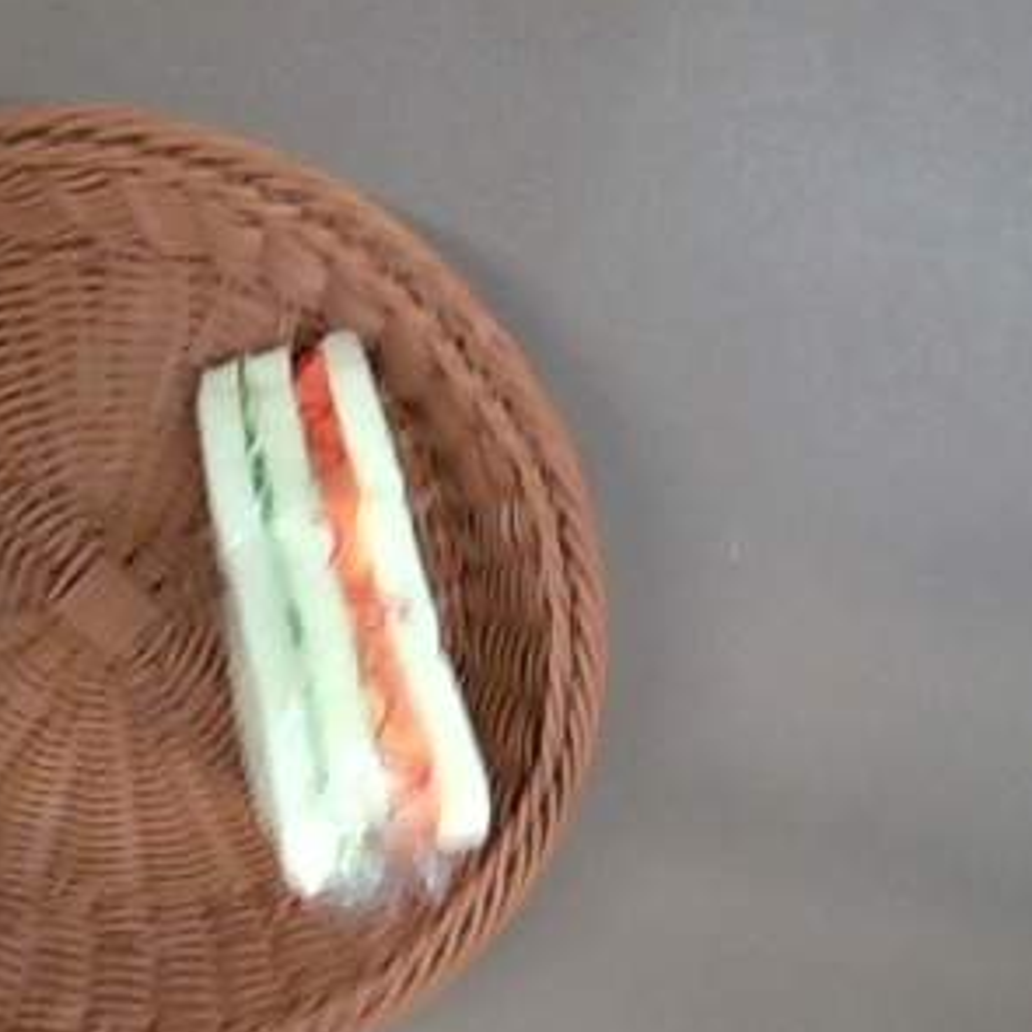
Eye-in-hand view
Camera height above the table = 40.7 centimeters
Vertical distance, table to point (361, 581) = 8.9 centimeters
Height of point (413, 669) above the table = 10.5 centimeters
